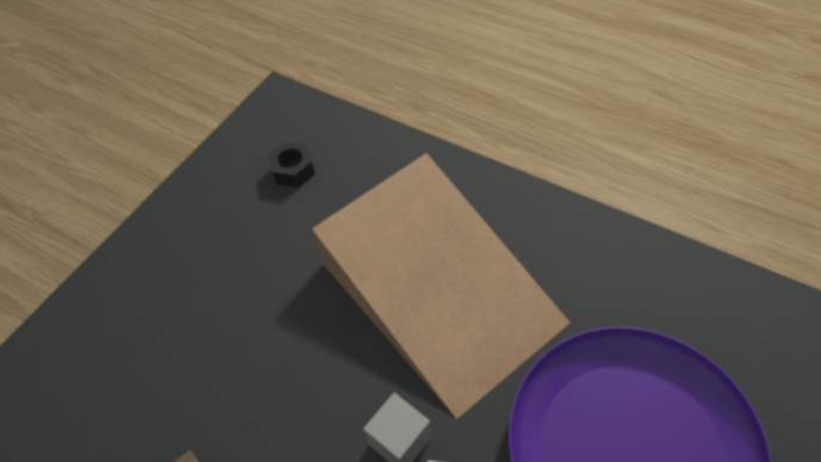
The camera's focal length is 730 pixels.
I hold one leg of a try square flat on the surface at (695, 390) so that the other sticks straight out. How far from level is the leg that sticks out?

66°

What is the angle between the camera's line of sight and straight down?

34°

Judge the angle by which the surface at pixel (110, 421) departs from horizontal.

0°

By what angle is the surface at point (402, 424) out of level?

0°

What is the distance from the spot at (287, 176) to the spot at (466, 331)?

23.0 cm

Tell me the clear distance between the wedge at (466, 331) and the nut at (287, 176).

8.7 cm

